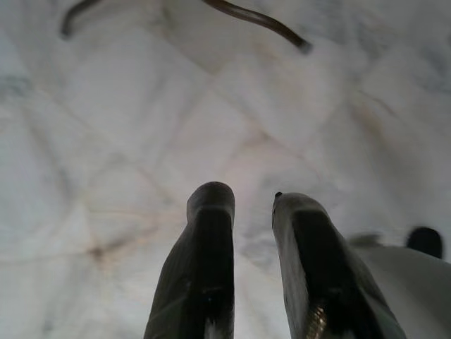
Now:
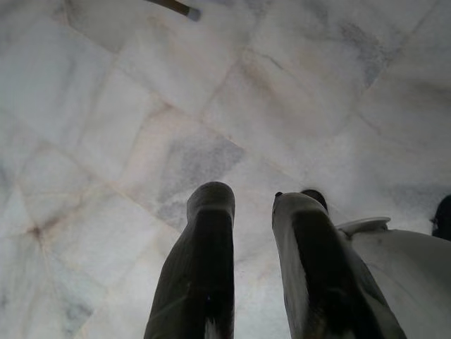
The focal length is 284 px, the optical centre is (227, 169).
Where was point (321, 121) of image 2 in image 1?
[431, 174]
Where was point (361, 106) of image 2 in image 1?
out of view
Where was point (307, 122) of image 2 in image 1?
[416, 173]
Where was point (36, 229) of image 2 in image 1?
[97, 250]
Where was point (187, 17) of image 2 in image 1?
[298, 49]
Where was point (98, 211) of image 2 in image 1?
[173, 239]
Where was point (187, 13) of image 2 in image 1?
[299, 45]
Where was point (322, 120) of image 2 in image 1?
[432, 172]
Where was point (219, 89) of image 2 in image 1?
[323, 126]
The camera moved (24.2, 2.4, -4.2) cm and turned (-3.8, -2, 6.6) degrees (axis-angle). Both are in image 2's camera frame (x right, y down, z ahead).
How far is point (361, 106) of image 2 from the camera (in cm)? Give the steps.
Same point in image 1: out of view, so can't triangulate
Depth by eye: about 59.9 cm
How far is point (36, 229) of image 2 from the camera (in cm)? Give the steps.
Same point in image 1: (97, 250)
Lens distortion: small
With the camera's turn undone = (97, 250) rotated by (3.8, 2, -6.6) degrees = (120, 242)
Disparity in x = 120 - 36 = 84 px
Pixels from centre = 120 - 227 = -107 px
Depth = (focal length * move right - pixels from centre * move ahead) / disparity = (284 * 24.2 - (-107) * (-4.2)) / 84 = (6872.8 - 449.4) / 84 = 6423.4 / 84 = 76.5 cm
